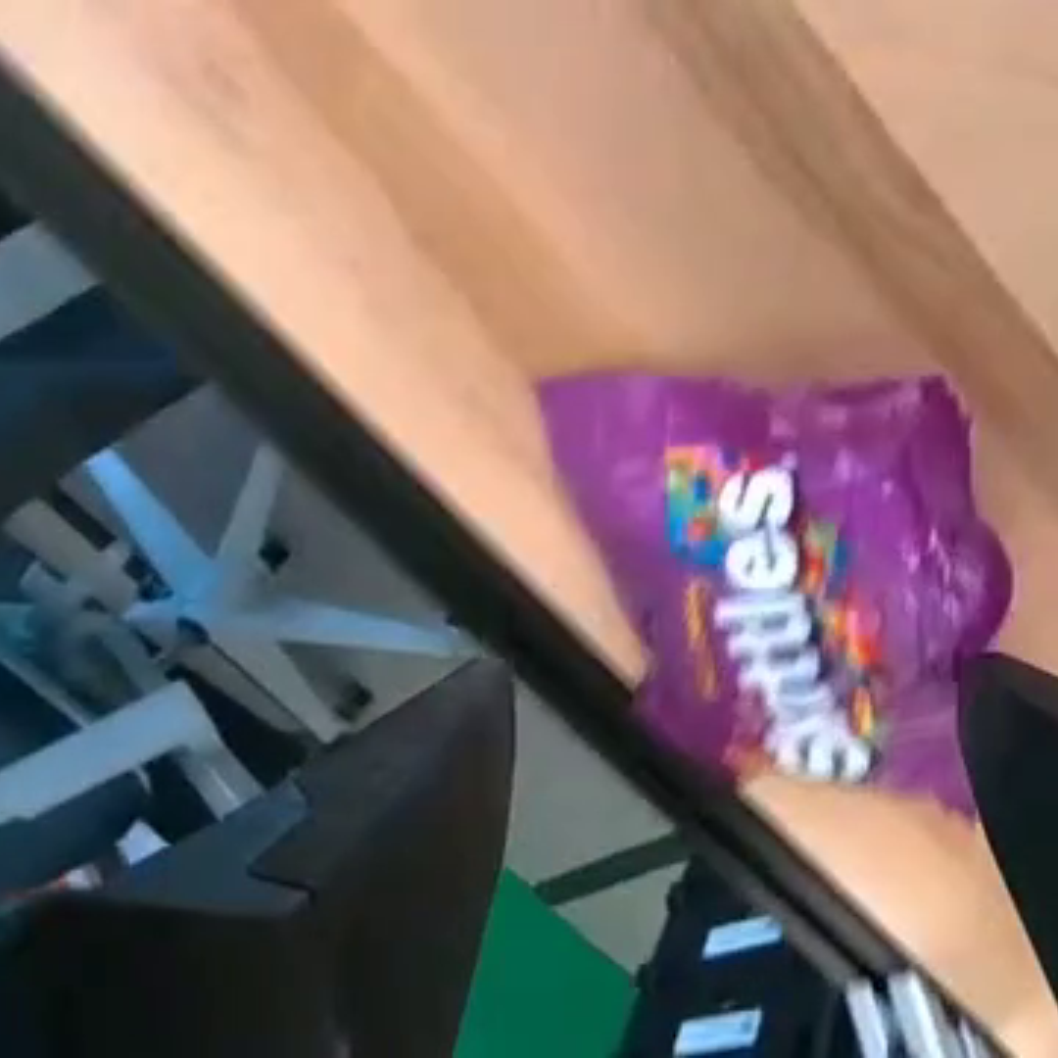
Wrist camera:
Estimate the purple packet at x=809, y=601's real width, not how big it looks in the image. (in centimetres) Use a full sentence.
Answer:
The estimated width of the purple packet at x=809, y=601 is 6.1 cm.
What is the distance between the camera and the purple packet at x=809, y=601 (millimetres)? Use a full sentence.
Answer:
The purple packet at x=809, y=601 lies at roughly 137 mm from the camera.
